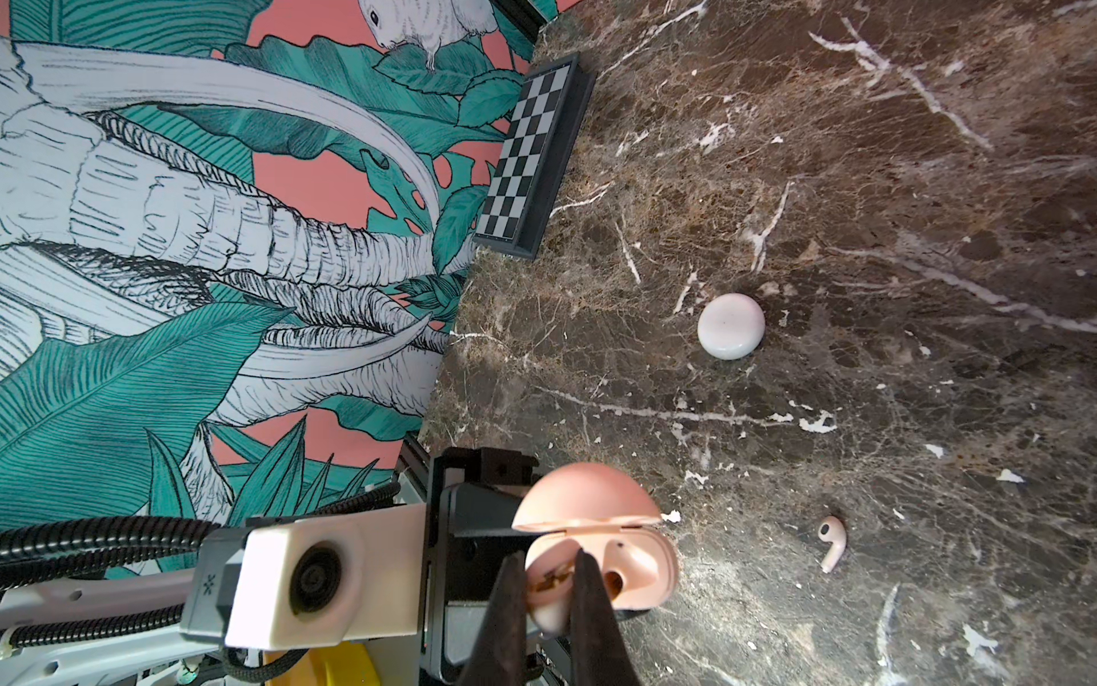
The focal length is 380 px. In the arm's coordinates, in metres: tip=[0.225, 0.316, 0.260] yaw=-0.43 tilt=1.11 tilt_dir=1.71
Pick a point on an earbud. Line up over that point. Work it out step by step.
Earbud: at (832, 532)
Spot straight below the gripper: (622, 565)
Offset right in the picture ≈ 0.011 m
Offset up in the picture ≈ 0.005 m
Picture right, in the arm's axes = (cos(yaw), sin(yaw)) = (cos(-0.43), sin(-0.43)) = (0.909, -0.417)
Picture up, in the arm's axes = (-sin(yaw), cos(yaw)) = (0.417, 0.909)
Move = offset right * picture right + offset up * picture up = 0.011 * (0.909, -0.417) + 0.005 * (0.417, 0.909) = (0.012, 0.000) m
Target = tip + move = (0.225, 0.316) + (0.012, 0.000) = (0.237, 0.316) m
Length of the move = sqrt(0.012^2 + 0.000^2) = 0.012 m
Already lined up (within 0.02 m)? 0.012 < 0.02, so yes
